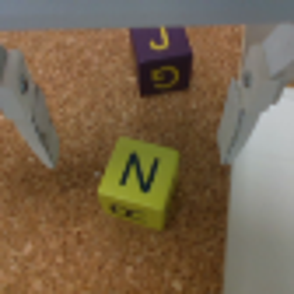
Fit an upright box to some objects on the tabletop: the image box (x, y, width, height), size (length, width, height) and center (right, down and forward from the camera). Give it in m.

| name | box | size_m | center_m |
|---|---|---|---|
| yellow letter cube | [98, 136, 80, 95] | [0.035, 0.035, 0.034] | [-0.003, 0.022, 0.202] |
| purple letter cube | [130, 28, 62, 66] | [0.036, 0.031, 0.035] | [0.010, -0.057, 0.247] |

